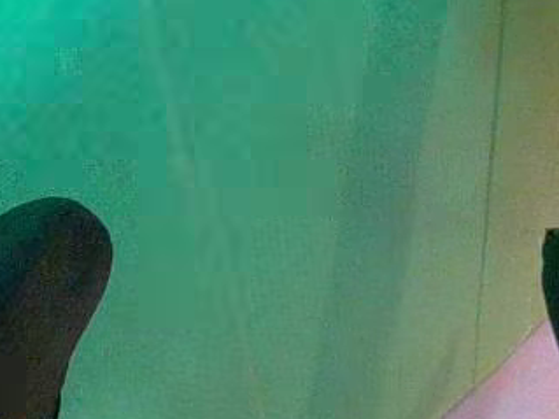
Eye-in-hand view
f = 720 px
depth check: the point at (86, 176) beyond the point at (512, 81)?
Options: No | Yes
No

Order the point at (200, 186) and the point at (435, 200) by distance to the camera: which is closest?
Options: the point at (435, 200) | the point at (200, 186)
the point at (200, 186)

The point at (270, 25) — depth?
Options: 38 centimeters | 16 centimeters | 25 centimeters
16 centimeters

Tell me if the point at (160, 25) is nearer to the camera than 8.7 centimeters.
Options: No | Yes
No

